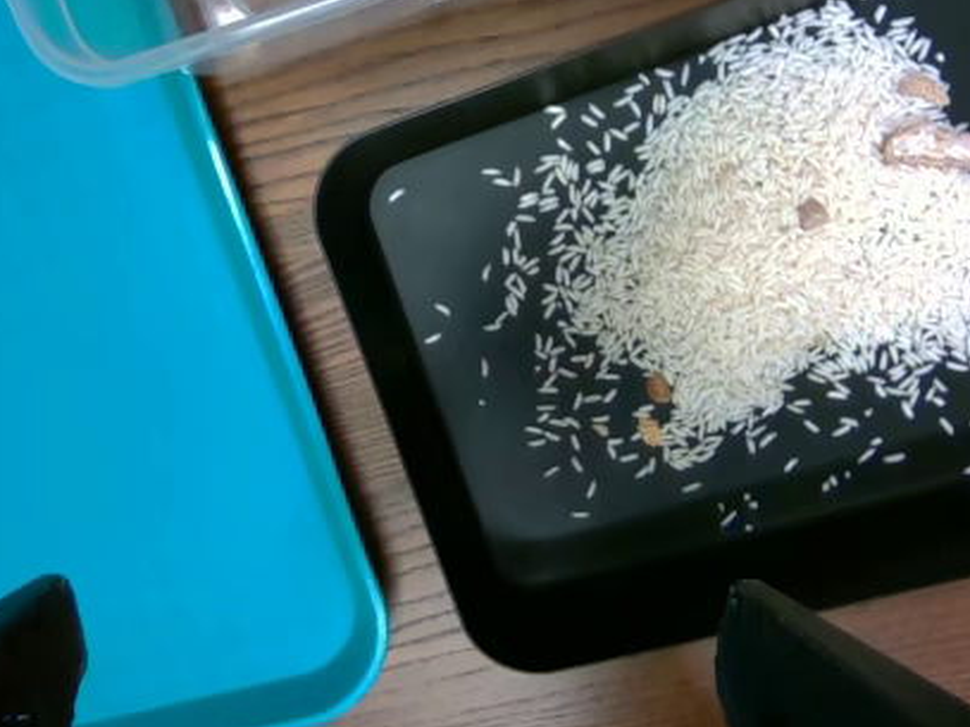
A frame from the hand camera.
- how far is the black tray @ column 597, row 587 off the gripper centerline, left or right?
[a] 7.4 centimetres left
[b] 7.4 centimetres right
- b
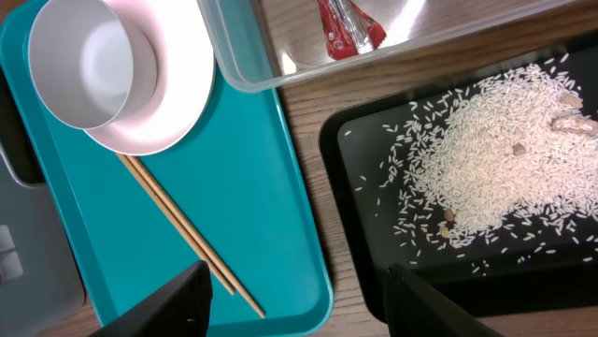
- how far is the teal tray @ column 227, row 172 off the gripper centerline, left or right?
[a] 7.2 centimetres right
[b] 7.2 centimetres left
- b
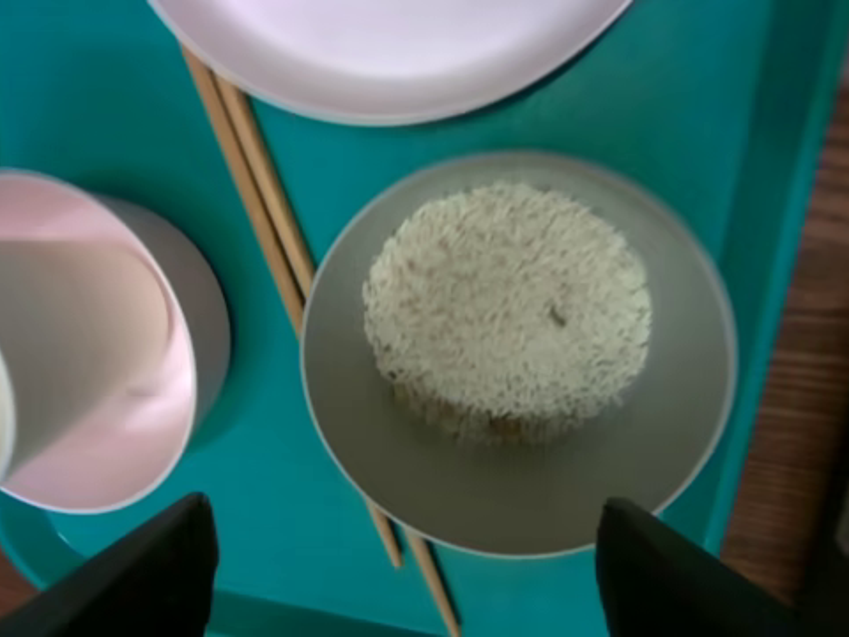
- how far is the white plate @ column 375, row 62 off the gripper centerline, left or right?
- 1.0 centimetres left
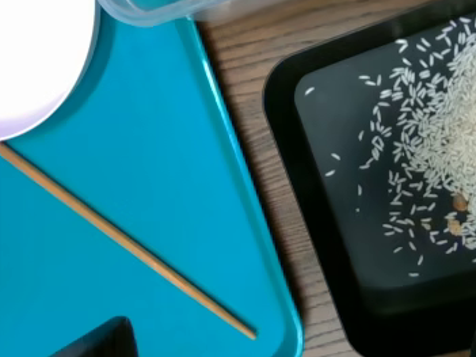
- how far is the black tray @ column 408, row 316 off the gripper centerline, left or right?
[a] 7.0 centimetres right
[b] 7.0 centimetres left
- a
